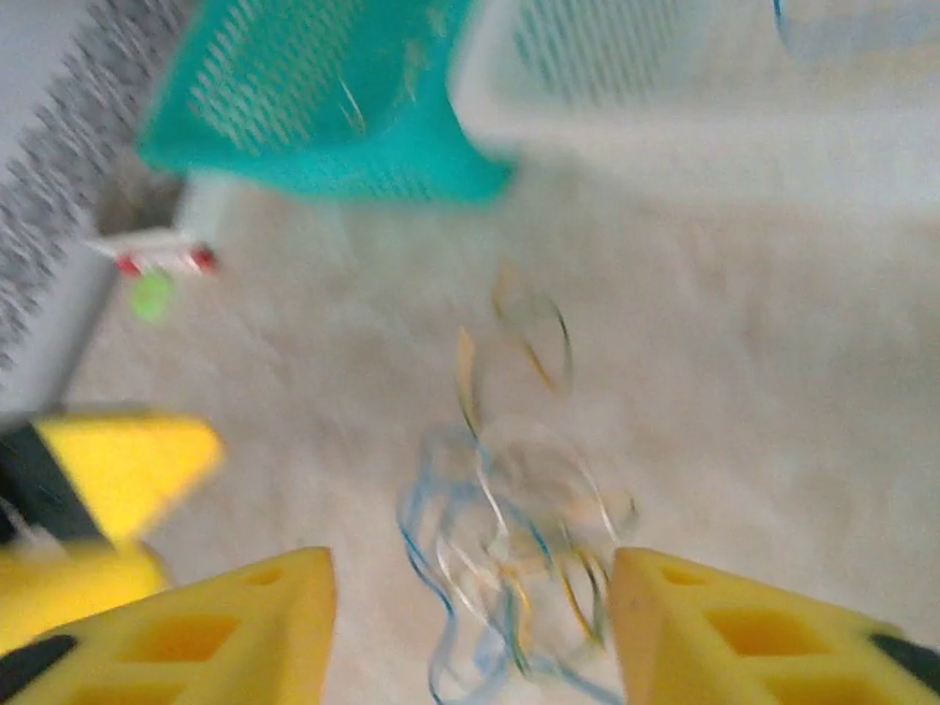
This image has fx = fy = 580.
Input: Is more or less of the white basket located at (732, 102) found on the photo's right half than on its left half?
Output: more
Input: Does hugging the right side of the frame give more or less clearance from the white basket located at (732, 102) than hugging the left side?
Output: less
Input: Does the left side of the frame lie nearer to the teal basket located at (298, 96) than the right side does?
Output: yes
